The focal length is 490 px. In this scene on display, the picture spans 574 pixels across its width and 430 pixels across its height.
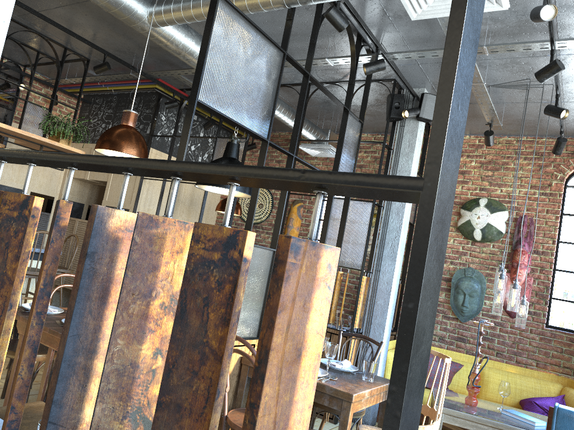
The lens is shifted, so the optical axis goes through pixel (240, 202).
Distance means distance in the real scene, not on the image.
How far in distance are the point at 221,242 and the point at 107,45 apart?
18.2ft

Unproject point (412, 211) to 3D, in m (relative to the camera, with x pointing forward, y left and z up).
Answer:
(5.80, -2.03, -0.11)

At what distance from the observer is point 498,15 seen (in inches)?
135

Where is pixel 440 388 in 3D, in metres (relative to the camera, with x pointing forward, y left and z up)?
(4.97, -2.02, -1.87)

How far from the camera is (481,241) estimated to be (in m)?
5.69

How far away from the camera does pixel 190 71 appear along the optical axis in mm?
5370

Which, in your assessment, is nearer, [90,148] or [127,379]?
[127,379]

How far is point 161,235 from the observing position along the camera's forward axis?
484 millimetres

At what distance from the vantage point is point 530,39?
144 inches

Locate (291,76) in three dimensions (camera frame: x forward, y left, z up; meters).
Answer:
(5.31, -0.55, 1.35)

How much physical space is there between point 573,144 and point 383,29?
118 inches

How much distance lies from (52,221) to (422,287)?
0.44 metres

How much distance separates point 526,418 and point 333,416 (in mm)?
1556

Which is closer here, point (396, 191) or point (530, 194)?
point (396, 191)

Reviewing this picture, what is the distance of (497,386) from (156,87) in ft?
16.8

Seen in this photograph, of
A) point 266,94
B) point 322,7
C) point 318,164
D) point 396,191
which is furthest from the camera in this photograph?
point 318,164

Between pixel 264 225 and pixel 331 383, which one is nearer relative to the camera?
pixel 331 383

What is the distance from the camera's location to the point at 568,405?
4665 millimetres

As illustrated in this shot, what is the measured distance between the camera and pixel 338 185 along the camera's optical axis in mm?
369

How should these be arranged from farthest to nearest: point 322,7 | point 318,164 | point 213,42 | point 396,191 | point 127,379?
point 318,164, point 322,7, point 213,42, point 127,379, point 396,191

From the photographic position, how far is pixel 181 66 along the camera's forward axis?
5685 millimetres

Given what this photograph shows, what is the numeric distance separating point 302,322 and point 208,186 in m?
4.22

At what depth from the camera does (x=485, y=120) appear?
17.9 ft
